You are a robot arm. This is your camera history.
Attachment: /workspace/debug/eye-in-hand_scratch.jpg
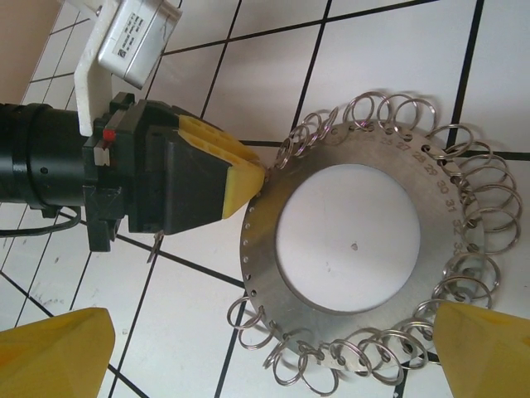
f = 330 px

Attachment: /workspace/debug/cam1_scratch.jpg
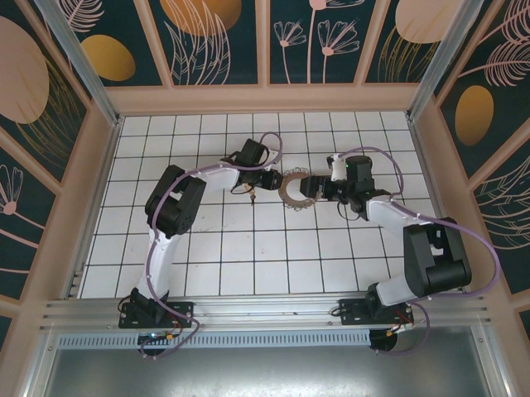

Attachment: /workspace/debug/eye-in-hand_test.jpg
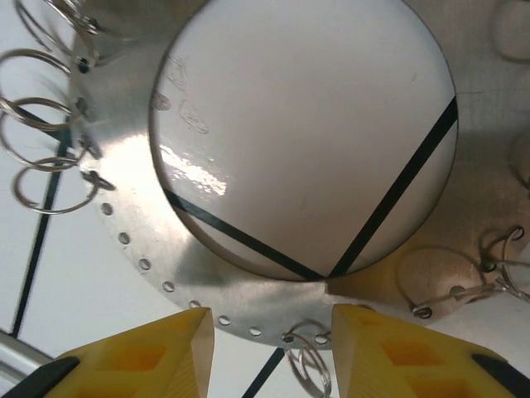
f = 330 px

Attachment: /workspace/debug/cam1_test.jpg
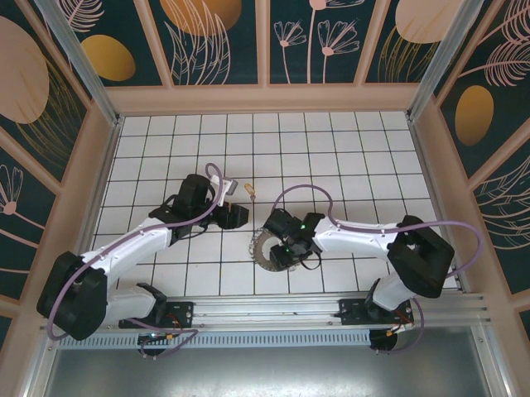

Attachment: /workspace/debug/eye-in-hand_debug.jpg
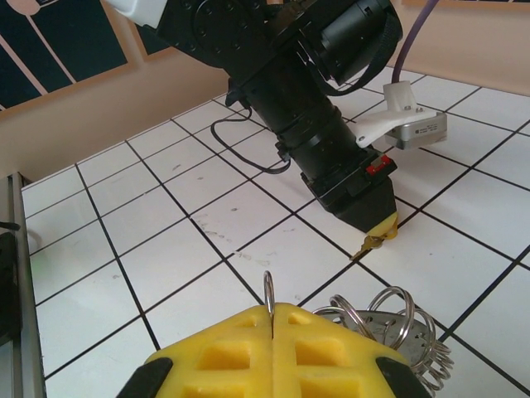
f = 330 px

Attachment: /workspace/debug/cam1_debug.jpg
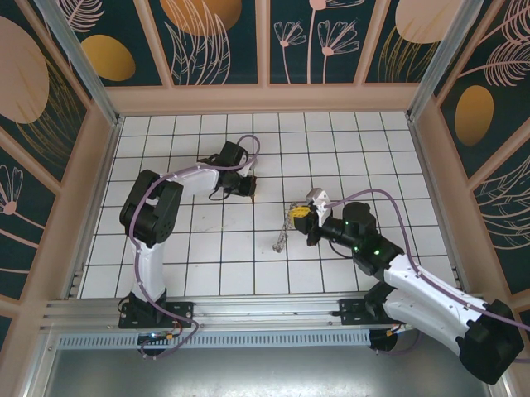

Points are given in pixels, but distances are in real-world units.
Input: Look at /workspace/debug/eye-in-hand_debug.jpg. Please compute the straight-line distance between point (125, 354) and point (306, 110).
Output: 27.2 centimetres
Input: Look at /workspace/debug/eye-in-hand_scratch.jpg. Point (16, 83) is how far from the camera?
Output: 63.4 centimetres
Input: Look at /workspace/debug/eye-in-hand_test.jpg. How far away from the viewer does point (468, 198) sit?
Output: 9.0 centimetres
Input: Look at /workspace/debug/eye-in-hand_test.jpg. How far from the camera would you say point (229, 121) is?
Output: 9.6 centimetres
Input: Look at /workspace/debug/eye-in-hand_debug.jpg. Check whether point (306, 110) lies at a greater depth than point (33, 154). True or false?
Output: false
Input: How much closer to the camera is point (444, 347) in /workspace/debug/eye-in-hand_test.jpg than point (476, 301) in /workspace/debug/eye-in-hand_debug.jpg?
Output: 20.9 centimetres
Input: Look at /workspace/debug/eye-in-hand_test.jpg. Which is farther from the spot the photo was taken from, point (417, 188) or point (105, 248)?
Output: point (105, 248)
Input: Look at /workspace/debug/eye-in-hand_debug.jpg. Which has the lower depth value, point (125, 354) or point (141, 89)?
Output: point (125, 354)
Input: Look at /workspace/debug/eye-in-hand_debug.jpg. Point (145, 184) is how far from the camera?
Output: 51.2 centimetres
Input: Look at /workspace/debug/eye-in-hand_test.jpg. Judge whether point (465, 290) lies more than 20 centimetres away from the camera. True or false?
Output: false
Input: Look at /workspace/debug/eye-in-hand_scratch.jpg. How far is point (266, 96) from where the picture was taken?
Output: 25.4 centimetres
